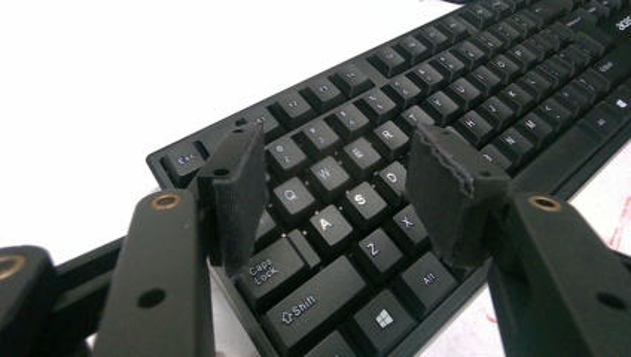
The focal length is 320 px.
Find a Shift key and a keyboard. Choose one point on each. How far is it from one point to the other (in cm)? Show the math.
Shift key: pixel (301, 319), depth ~ 11.1 cm
Keyboard: pixel (506, 73), depth ~ 18.4 cm
Offset in the image plane ~ 15.8 cm
Depth offset = 18.4 - 11.1 = 7.3 cm
Straight-line distance = sqrt(offset in the image plane**2 + depth offset**2) = sqrt(15.8**2 + 7.3**2) = 17.4 cm
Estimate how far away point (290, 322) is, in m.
0.110
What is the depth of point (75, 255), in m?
0.132
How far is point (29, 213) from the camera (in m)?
0.139
